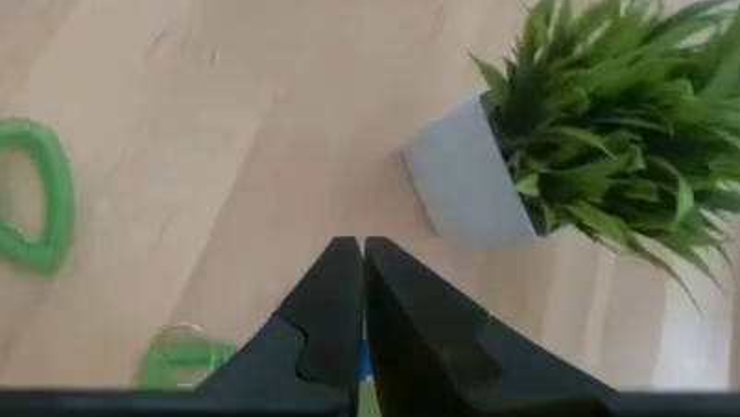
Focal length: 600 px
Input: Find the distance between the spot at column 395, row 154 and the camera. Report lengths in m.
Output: Approx. 0.311 m
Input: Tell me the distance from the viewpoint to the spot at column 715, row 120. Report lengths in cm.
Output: Approx. 20.4 cm
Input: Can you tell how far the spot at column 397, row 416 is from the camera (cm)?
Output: Approx. 8.2 cm
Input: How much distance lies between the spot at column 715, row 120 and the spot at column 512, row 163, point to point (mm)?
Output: Approx. 67 mm
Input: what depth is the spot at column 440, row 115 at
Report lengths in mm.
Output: Approx. 333 mm
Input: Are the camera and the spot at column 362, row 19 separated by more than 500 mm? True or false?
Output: False
